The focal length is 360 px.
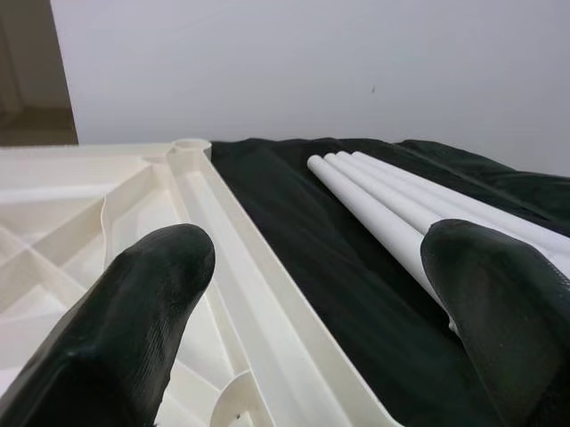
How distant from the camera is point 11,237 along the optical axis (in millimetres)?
265

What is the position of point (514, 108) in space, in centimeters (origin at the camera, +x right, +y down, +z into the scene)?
(54.4, -24.7, 86.8)

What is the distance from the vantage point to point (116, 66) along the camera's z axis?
1.721 feet

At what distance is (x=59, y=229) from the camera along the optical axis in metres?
0.277

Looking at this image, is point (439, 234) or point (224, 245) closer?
point (439, 234)

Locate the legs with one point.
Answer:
(391, 209)

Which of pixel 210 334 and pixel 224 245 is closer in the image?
pixel 210 334

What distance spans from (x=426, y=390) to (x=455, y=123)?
30.03 inches

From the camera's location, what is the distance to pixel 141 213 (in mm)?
355

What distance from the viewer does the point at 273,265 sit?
26.4cm

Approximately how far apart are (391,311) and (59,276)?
22.6cm

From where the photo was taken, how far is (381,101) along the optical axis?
2.398 ft

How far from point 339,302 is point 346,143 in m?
0.474

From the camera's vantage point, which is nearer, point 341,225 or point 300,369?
point 300,369

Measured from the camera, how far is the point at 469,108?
82.3 centimetres

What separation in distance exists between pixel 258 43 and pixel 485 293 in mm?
596

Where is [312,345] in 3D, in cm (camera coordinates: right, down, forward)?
(1.3, 7.4, 19.9)

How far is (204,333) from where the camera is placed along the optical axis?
8.72 inches
